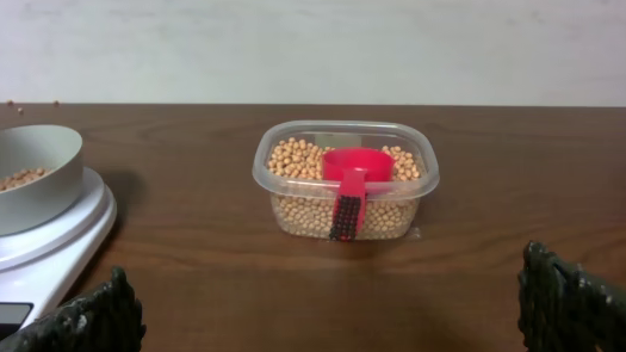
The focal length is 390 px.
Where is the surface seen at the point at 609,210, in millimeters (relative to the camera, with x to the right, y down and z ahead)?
(304, 35, 391)

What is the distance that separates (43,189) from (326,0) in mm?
411

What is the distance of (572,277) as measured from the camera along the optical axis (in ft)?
0.249

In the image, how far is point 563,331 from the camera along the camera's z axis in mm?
74

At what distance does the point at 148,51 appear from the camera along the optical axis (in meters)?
0.575

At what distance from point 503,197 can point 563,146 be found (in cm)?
16.9

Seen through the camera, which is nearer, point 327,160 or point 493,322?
point 493,322

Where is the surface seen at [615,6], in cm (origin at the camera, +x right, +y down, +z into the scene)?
(42.5, -23.7, 52.4)

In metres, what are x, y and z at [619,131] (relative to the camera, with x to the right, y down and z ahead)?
(0.433, -0.062, 0.536)

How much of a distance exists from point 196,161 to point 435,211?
0.284 meters

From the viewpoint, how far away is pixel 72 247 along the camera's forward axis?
1.041 feet

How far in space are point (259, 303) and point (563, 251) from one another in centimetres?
27.0

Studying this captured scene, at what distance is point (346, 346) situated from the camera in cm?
27.0

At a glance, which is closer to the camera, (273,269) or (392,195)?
(392,195)

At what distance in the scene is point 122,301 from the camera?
95 millimetres

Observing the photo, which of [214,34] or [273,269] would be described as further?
[214,34]

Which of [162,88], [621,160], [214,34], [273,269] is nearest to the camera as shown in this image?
[273,269]

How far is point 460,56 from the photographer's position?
1.861ft

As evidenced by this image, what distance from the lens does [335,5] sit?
0.532 meters

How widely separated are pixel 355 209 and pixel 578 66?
20.37 inches

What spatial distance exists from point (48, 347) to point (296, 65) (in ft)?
1.799

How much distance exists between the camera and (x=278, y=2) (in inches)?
20.93

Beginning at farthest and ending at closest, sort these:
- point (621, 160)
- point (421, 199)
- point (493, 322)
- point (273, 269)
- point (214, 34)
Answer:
1. point (214, 34)
2. point (621, 160)
3. point (421, 199)
4. point (273, 269)
5. point (493, 322)
